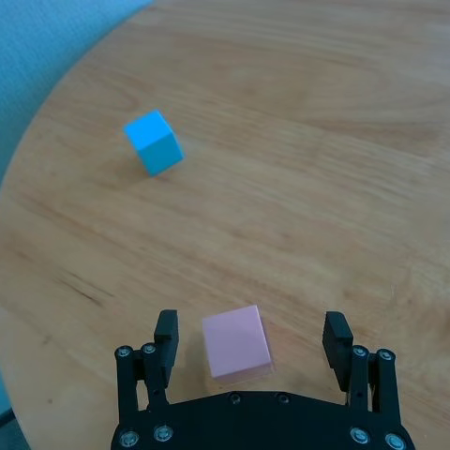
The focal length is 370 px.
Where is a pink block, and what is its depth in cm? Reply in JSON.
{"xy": [235, 337], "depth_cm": 18.7}
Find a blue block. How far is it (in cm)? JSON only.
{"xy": [150, 133], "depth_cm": 26.9}
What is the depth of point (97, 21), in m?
0.41
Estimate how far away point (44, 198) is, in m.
0.30
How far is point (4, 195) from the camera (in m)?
0.31
